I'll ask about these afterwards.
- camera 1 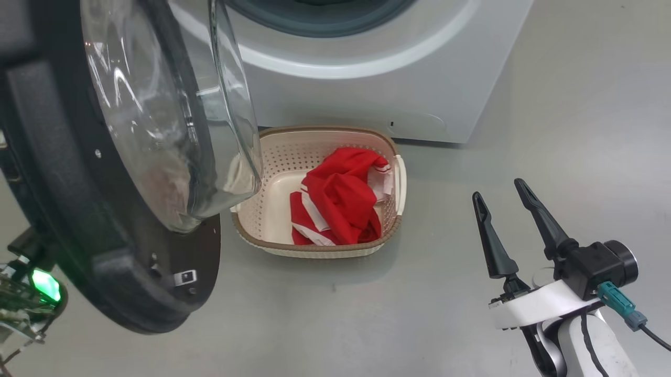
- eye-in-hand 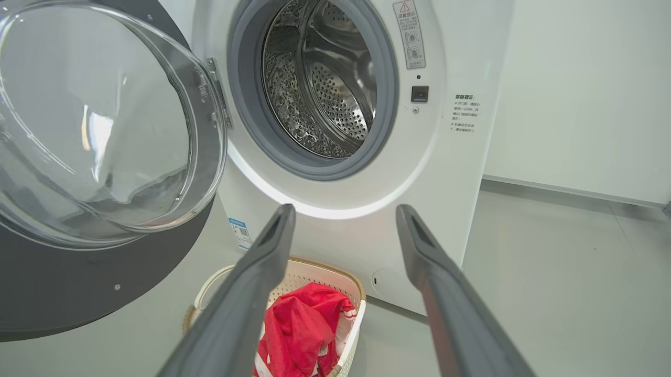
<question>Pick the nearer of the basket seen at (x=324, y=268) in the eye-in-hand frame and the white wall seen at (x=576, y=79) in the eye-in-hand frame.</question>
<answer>The basket</answer>
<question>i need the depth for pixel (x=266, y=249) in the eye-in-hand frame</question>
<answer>About 8.3 cm</answer>
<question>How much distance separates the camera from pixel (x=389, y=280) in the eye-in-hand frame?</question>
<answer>About 53.5 cm</answer>
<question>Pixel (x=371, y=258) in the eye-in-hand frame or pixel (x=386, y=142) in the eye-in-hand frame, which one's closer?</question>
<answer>Pixel (x=386, y=142) in the eye-in-hand frame</answer>
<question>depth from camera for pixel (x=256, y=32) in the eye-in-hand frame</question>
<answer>About 43.8 cm</answer>
